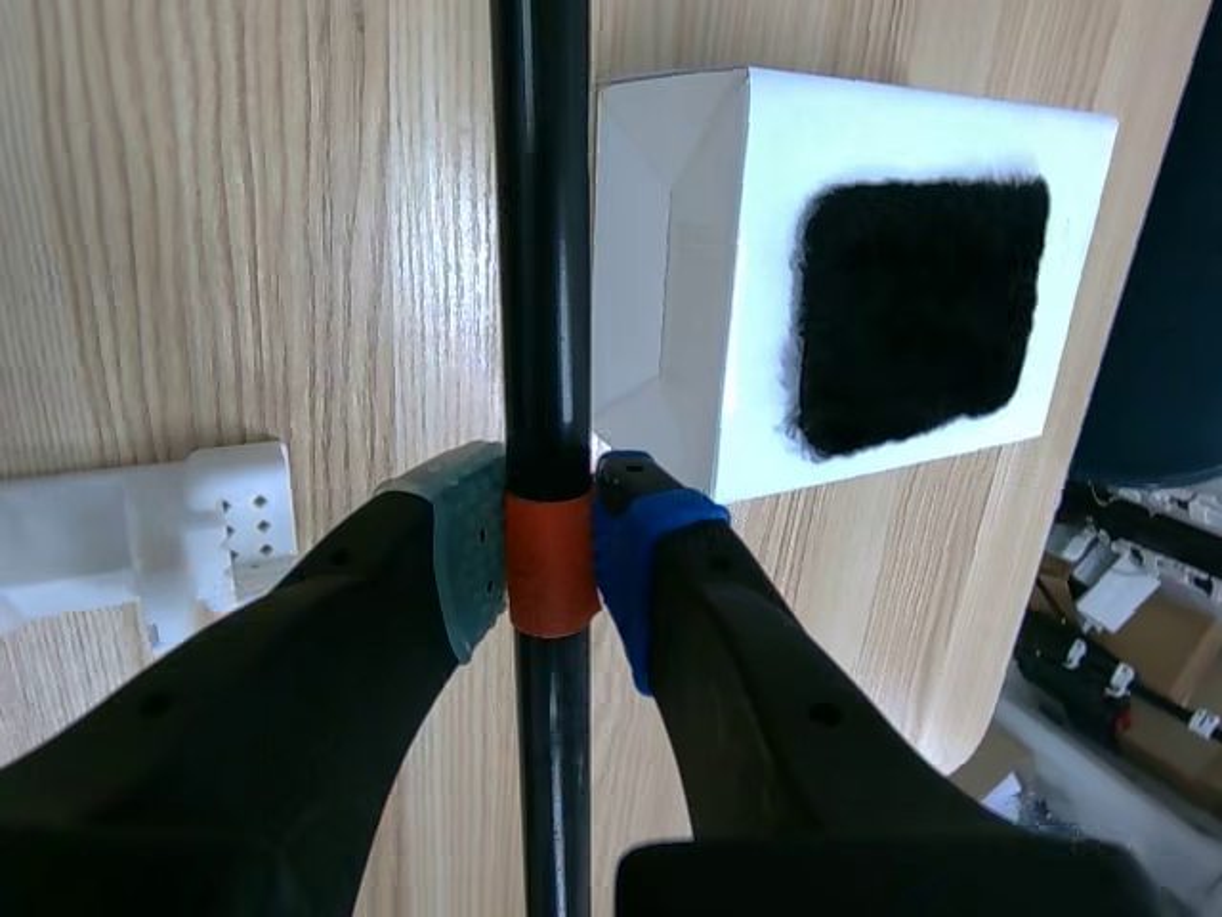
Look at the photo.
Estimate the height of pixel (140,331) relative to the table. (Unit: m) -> ~0.000 m
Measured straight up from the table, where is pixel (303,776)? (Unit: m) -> ~0.175 m
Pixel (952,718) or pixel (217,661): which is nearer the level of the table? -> pixel (952,718)
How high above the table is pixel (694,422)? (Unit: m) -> ~0.068 m
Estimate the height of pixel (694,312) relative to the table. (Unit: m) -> ~0.063 m
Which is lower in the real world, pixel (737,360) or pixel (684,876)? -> pixel (737,360)
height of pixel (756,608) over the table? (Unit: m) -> ~0.181 m
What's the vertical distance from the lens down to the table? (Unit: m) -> ~0.234 m
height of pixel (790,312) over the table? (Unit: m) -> ~0.080 m
